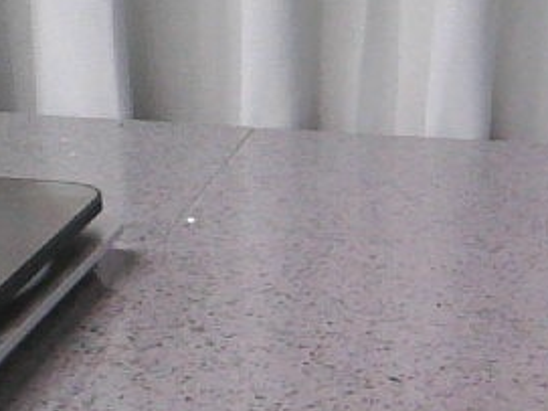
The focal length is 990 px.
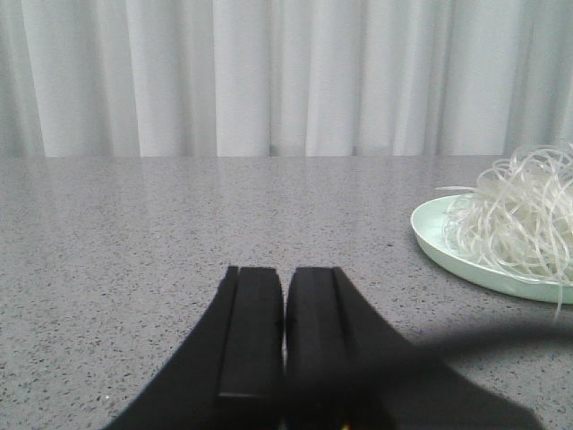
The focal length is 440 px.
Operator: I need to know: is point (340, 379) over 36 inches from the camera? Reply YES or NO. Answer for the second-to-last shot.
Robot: NO
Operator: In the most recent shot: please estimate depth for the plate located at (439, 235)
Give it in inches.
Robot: 15.9 inches
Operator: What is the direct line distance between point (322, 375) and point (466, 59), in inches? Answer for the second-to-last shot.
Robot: 15.6 inches
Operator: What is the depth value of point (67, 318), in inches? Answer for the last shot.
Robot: 11.6 inches
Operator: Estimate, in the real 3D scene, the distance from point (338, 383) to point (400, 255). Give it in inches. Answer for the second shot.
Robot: 12.2 inches
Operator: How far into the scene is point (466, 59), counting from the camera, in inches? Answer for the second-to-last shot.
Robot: 28.2 inches
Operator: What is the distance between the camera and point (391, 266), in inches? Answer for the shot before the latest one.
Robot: 19.1 inches
